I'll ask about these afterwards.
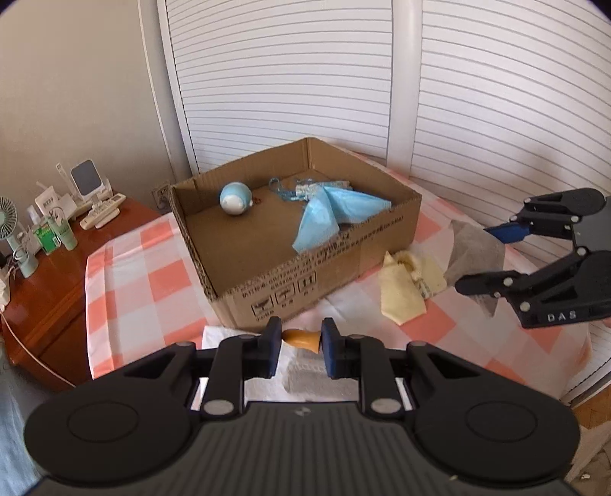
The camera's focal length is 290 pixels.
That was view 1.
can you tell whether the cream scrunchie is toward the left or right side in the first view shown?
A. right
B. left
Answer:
A
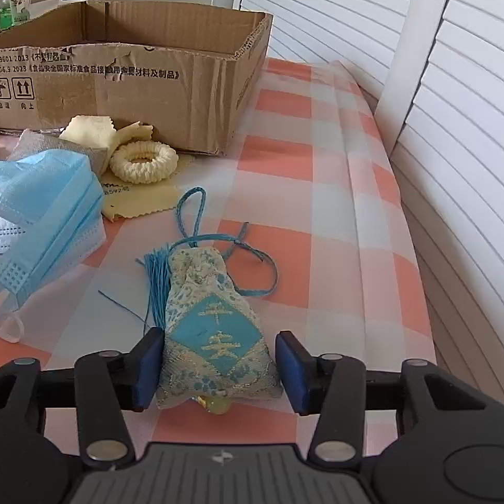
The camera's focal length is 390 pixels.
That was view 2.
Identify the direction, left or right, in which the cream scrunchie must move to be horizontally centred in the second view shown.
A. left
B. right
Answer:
B
